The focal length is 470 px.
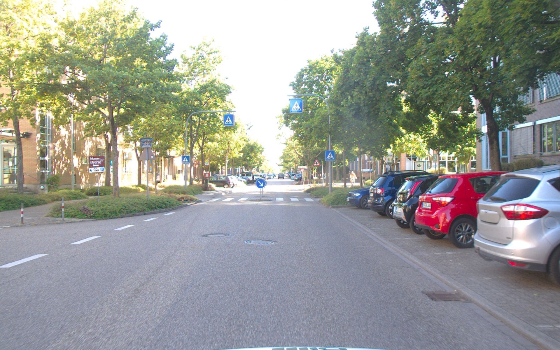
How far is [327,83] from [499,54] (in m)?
32.1

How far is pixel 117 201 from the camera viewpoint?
20.7 metres

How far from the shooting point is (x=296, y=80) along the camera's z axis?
45.1 m

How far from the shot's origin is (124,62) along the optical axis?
2220 centimetres

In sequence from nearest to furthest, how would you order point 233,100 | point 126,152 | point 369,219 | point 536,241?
point 536,241, point 369,219, point 233,100, point 126,152

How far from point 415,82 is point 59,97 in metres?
18.0

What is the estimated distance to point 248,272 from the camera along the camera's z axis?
7.35 metres

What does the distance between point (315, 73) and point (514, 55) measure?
33771 mm

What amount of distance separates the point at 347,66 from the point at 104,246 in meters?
11.6

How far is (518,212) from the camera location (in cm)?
633

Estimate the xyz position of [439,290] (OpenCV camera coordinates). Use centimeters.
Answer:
(213, 154, 644)

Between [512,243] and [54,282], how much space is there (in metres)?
6.62

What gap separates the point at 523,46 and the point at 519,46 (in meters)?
0.12

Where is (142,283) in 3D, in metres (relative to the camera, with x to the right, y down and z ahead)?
(-2.03, 1.52, 6.71)

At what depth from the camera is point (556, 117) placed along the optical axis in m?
31.2

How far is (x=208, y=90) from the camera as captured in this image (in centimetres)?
3833

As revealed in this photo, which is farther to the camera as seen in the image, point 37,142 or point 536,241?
point 37,142

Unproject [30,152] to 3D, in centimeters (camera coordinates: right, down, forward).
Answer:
(-1783, -130, 3306)

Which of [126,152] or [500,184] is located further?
[126,152]

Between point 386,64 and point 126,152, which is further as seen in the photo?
point 126,152

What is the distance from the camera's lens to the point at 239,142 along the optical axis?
208ft

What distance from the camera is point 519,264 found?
6274 millimetres

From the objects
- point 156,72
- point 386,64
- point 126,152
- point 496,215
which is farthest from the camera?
point 126,152
